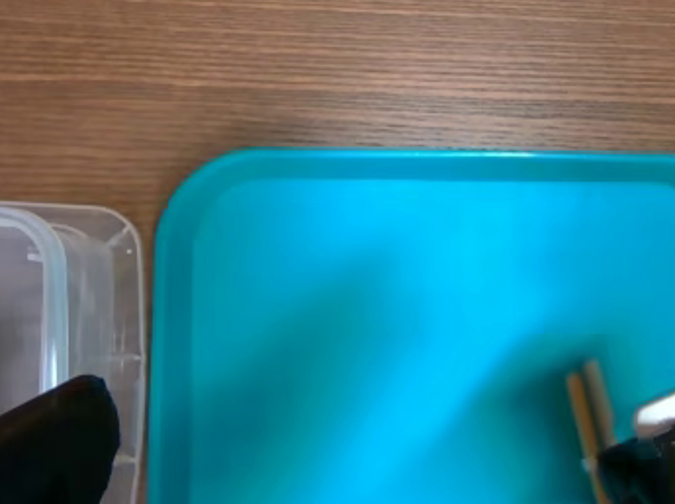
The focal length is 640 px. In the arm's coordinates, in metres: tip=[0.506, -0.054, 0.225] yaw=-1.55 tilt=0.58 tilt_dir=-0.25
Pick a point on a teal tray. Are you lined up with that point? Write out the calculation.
Teal tray: pixel (394, 286)
Going straight down, the gripper lands at: (338, 296)
Gap right in the image ≈ 0.028 m
Gap up in the image ≈ 0.005 m
Image right, in the arm's axes = (cos(yaw), sin(yaw)) = (cos(-1.55), sin(-1.55)) = (0.021, -1.000)
Image up, in the arm's axes = (-sin(yaw), cos(yaw)) = (1.000, 0.021)
Move = gap right × image right + gap up × image up = 0.028 × (0.021, -1.000) + 0.005 × (1.000, 0.021) = (0.006, -0.028) m
New position = tip + move = (0.506, -0.054) + (0.006, -0.028) = (0.512, -0.082) m
Length of the move = √(0.006² + (-0.028)²) = 0.029 m
Lined up (within 0.02 m)? 0.029 ≥ 0.02, so no
